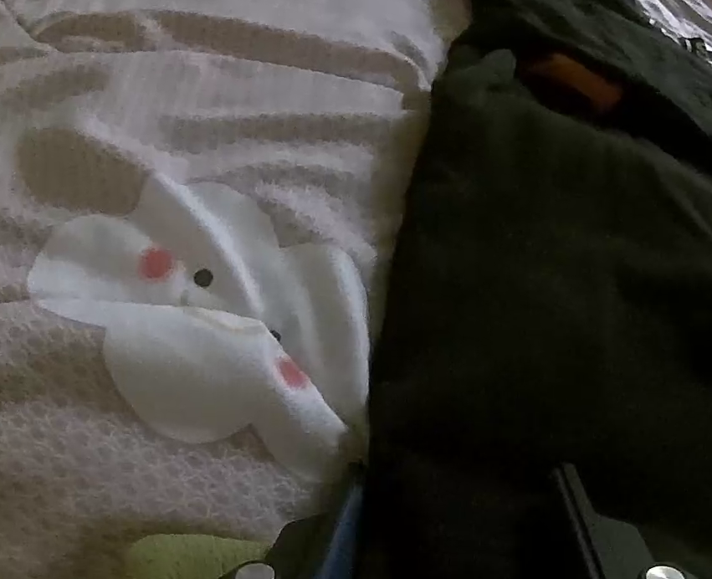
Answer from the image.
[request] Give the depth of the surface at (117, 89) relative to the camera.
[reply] 0.152 m
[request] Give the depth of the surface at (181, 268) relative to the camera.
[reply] 0.125 m
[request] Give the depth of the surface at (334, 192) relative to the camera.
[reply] 0.155 m
